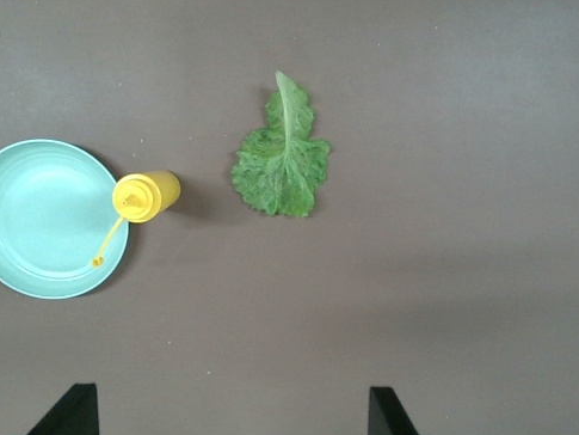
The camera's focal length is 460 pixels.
- What's the camera depth reading for the spot at pixel (310, 91)? Measure in centimetres. Roughly is fine. Just the number.
= 58
- Need to know how much deeper the spot at pixel (527, 369) is than the spot at pixel (225, 43). Measure in centimetres. Roughly is fine. Just the number.
= 9
- Give me the depth of the spot at pixel (454, 154). Measure in centimetres. Roughly is fine. Just the number.
= 60
- The spot at pixel (454, 154) from the spot at pixel (102, 259), distance? Measure in centimetres. Roughly is fine. Just the number.
= 46
